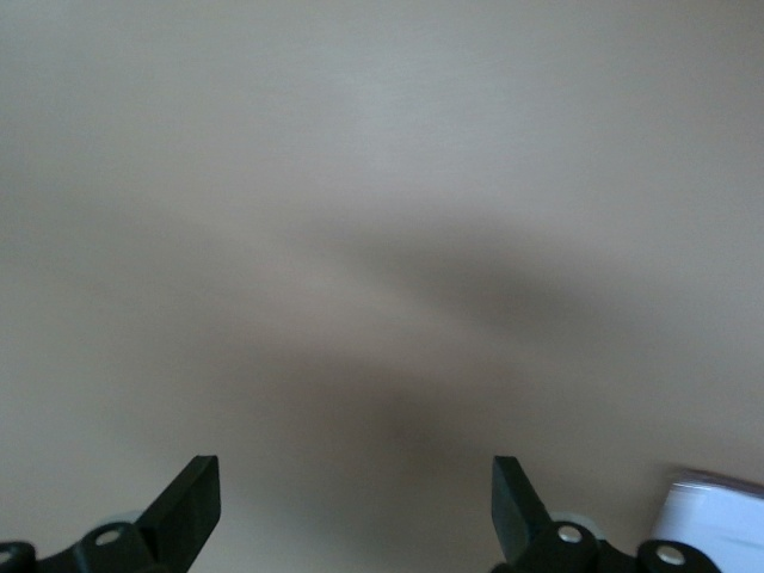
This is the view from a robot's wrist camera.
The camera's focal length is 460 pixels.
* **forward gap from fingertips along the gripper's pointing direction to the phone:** 10cm.
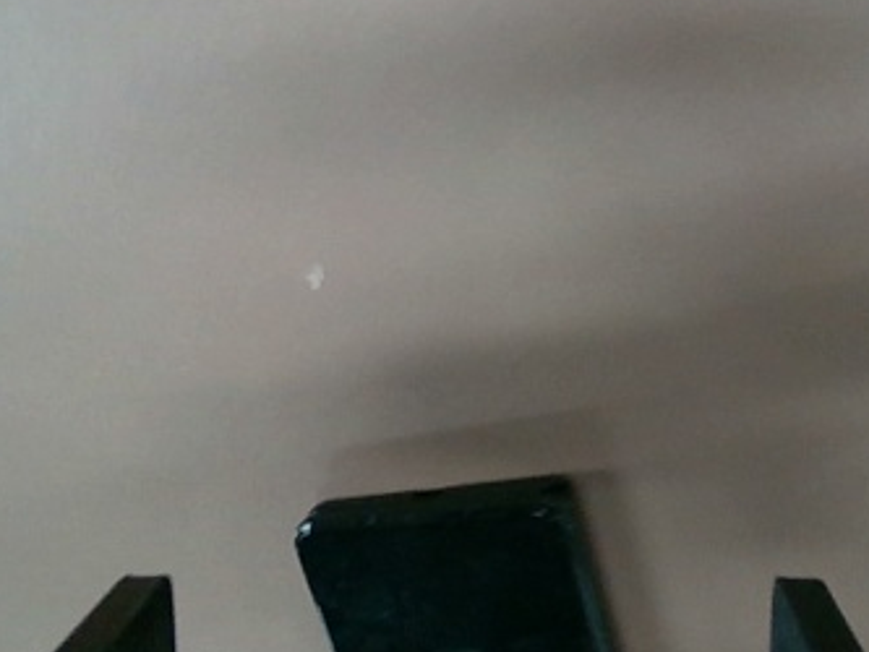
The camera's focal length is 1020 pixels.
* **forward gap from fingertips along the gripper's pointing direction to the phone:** 7cm.
